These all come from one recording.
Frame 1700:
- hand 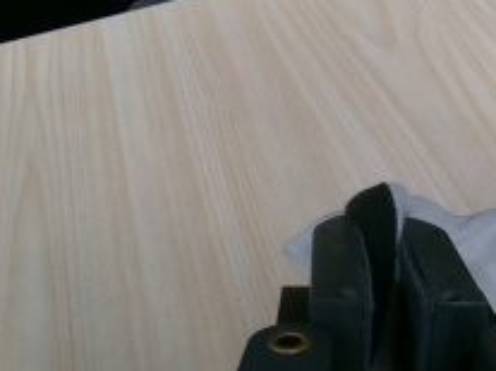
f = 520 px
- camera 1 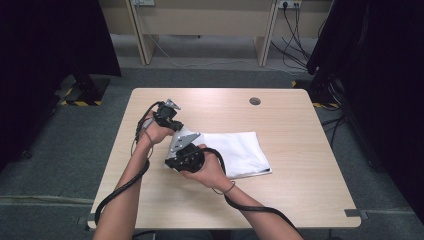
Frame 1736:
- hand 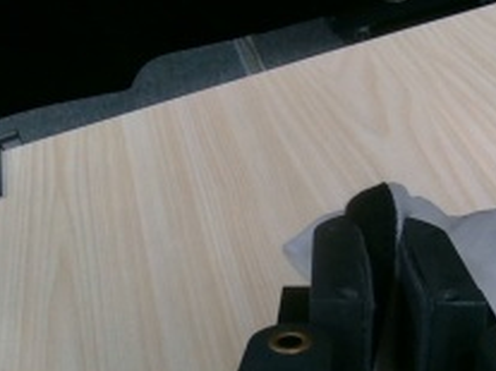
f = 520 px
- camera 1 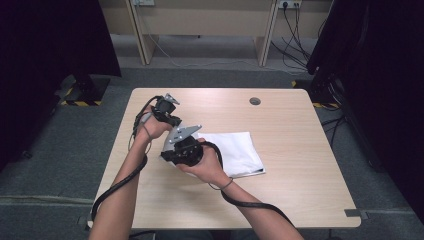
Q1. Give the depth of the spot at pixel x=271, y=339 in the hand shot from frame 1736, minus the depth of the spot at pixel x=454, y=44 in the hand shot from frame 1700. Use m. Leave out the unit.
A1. -0.170

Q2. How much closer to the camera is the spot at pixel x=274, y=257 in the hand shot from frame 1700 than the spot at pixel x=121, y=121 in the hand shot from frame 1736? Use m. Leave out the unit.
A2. 0.132

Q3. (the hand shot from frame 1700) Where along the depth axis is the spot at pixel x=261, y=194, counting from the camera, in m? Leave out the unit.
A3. 0.206

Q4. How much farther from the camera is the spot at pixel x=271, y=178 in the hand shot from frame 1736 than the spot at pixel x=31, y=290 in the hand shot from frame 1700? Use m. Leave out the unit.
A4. 0.067

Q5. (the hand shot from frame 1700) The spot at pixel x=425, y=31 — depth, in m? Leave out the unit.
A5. 0.249

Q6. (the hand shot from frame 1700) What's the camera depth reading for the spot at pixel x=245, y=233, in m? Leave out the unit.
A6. 0.196

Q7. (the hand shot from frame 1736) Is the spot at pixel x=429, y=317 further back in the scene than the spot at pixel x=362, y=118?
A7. No.

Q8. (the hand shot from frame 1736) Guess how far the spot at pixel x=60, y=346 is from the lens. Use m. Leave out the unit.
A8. 0.225

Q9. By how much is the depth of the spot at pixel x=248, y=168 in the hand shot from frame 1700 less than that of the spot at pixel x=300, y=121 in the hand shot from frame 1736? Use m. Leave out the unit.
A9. 0.073

